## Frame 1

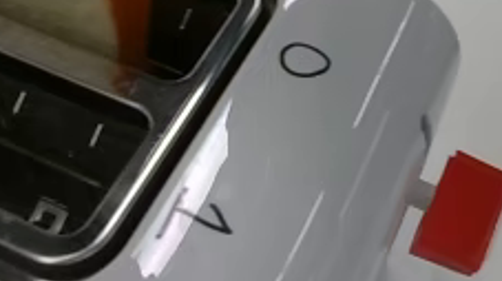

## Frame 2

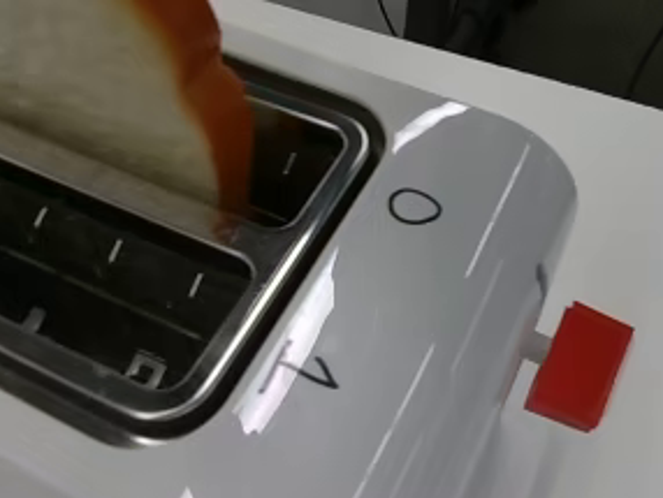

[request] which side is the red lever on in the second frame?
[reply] right
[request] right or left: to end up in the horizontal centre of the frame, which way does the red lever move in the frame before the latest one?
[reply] left
